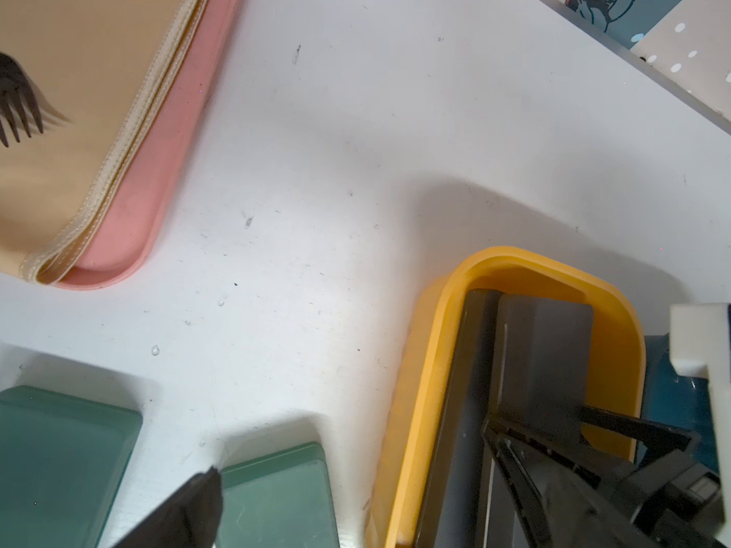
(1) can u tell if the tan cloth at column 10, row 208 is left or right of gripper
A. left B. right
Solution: A. left
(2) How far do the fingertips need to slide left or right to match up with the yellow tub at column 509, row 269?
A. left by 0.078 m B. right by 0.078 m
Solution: B. right by 0.078 m
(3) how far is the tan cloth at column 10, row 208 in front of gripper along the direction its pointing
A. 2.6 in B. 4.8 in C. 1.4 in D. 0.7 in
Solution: B. 4.8 in
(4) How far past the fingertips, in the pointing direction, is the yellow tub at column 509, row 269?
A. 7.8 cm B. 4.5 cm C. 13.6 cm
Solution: C. 13.6 cm
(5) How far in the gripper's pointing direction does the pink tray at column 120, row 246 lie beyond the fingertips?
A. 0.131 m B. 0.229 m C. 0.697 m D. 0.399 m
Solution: A. 0.131 m
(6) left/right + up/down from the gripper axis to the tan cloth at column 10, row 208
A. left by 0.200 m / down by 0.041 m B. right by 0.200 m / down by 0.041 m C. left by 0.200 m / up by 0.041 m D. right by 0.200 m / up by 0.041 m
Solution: C. left by 0.200 m / up by 0.041 m
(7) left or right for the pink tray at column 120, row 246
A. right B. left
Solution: B. left
